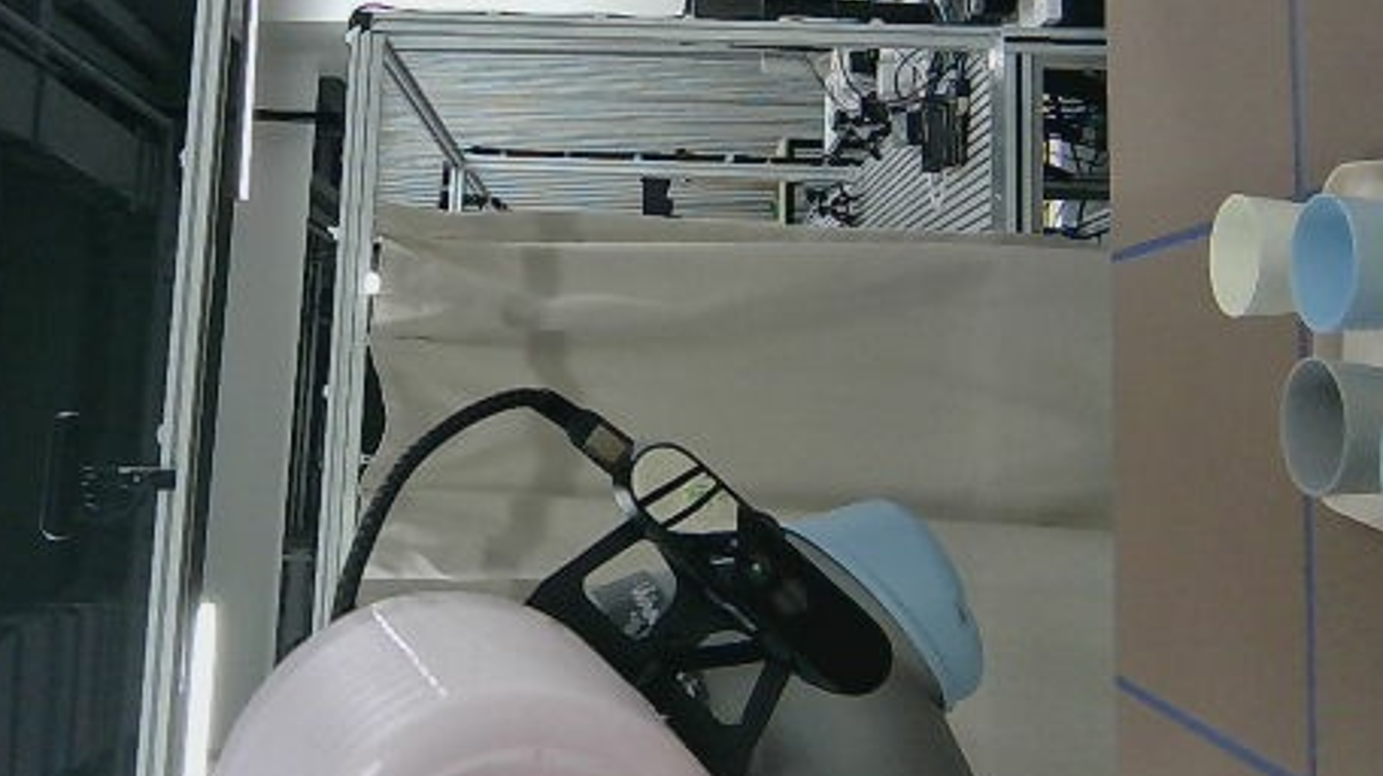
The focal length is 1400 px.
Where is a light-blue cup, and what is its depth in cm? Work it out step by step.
Location: (1345, 237)
Edge pixels: (1369, 200), (1378, 324)
Span in the image = sqrt((1378 - 1369)**2 + (324 - 200)**2) = 124 px
Real span ~ 6.5 cm
Depth = focal length * real span / span in the image = 1400 * 6.5 / 124 = 73.4 cm
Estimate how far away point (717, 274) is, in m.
1.95
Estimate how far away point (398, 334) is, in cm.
200.3
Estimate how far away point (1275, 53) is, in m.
1.02
